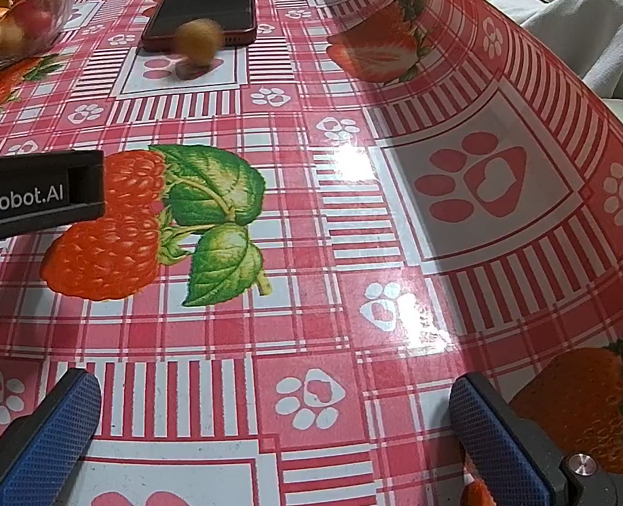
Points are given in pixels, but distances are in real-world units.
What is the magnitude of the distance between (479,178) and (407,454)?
0.104 metres

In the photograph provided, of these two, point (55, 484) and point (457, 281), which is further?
point (457, 281)

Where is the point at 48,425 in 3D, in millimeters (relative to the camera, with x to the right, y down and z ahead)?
(-58, 39, 75)

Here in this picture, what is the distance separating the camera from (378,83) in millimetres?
209

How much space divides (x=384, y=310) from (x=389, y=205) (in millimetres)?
47

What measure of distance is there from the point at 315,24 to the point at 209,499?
28.1cm

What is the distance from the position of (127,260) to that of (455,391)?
113 millimetres

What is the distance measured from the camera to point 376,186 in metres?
0.165

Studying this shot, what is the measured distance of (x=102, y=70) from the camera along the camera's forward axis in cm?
21.1

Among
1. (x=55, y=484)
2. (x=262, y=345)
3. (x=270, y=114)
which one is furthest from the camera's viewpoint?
(x=270, y=114)

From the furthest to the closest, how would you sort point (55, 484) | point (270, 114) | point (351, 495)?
point (270, 114) → point (351, 495) → point (55, 484)

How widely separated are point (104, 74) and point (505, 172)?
21.7cm

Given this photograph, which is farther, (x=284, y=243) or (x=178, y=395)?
(x=284, y=243)

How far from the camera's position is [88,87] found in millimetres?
201

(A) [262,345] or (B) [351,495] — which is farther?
(A) [262,345]

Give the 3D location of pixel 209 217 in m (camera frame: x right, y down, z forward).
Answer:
(-0.037, -0.013, 0.149)

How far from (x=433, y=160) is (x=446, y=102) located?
0.112 feet

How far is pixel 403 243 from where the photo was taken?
14.8 cm

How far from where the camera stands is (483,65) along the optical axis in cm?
16.1

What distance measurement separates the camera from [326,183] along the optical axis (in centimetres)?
16.4

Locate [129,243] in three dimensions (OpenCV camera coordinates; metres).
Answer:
(-0.064, -0.004, 0.138)

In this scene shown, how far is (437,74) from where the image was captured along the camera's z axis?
18.8 cm

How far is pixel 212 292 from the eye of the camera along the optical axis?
130 mm
